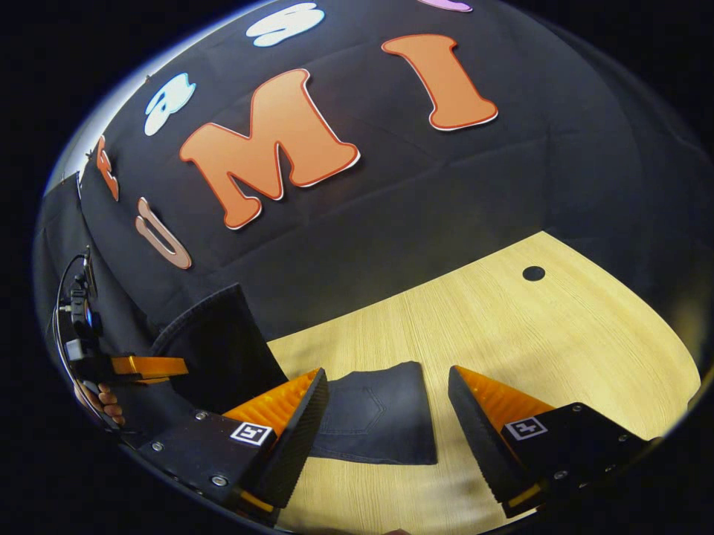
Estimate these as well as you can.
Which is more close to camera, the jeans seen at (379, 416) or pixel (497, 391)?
Pixel (497, 391).

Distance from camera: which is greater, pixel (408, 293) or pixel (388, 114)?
Pixel (408, 293).

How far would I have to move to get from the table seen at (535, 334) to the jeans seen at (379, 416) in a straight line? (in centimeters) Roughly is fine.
32 cm.

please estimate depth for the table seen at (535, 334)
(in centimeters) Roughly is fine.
32 cm.

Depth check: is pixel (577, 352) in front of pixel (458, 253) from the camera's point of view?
Yes.

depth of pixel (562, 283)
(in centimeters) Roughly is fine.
36 cm.

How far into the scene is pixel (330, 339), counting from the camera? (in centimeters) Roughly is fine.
61 cm.

